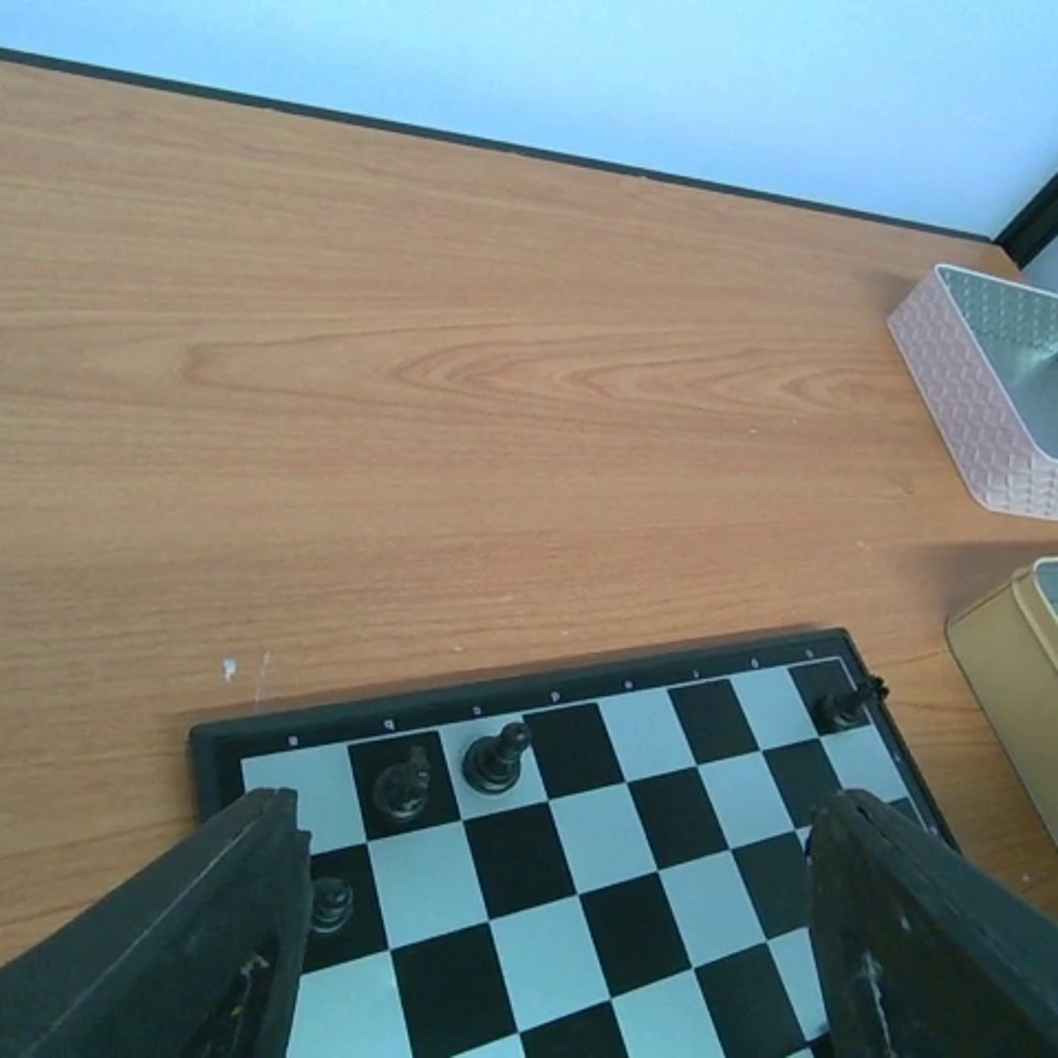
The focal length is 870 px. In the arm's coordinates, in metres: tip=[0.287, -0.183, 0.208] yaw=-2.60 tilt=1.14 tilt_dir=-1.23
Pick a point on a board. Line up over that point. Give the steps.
Board: pixel (611, 904)
Spot straight below the gripper: below the image
Error right in the image ≈ 0.091 m
Error up in the image ≈ 0.047 m
Image right, in the arm's axes = (cos(yaw), sin(yaw)) = (cos(-2.60), sin(-2.60)) = (-0.857, -0.516)
Image up, in the arm's axes = (-sin(yaw), cos(yaw)) = (0.516, -0.857)
Move = error right · image right + error up · image up = 0.091 · (-0.857, -0.516) + 0.047 · (0.516, -0.857) = (-0.054, -0.087) m
New position = tip + move = (0.287, -0.183) + (-0.054, -0.087) = (0.233, -0.270) m
Length of the move = √((-0.054)² + (-0.087)²) = 0.102 m
Lined up before the move (within 0.02 m)? 0.102 ≥ 0.02, so no
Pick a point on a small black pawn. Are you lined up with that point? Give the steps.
Small black pawn: pixel (494, 759)
Spot straight below the gripper: below the image
Error right in the image ≈ 0.045 m
Error up in the image ≈ 0.085 m
Image right, in the arm's axes = (cos(yaw), sin(yaw)) = (cos(-2.60), sin(-2.60)) = (-0.857, -0.516)
Image up, in the arm's axes = (-sin(yaw), cos(yaw)) = (0.516, -0.857)
Move = error right · image right + error up · image up = 0.045 · (-0.857, -0.516) + 0.085 · (0.516, -0.857) = (0.005, -0.096) m
New position = tip + move = (0.287, -0.183) + (0.005, -0.096) = (0.292, -0.279) m
Length of the move = √(0.005² + (-0.096)²) = 0.096 m
Lined up (within 0.02 m)? 0.096 ≥ 0.02, so no
